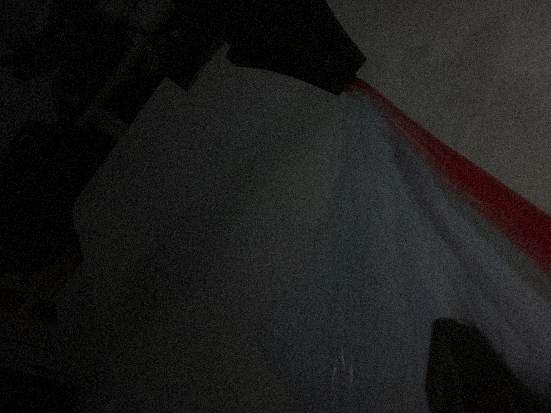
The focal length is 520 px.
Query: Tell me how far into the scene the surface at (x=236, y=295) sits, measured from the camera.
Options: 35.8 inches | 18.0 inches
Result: 18.0 inches
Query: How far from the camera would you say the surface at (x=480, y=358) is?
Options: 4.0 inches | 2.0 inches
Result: 4.0 inches
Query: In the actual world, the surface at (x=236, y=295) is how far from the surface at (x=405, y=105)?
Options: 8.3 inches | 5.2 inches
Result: 8.3 inches
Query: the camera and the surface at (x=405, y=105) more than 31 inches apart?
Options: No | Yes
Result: No
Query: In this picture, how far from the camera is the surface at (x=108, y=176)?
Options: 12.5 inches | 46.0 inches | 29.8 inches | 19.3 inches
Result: 29.8 inches
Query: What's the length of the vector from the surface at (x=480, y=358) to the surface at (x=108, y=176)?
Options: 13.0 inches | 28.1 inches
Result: 28.1 inches
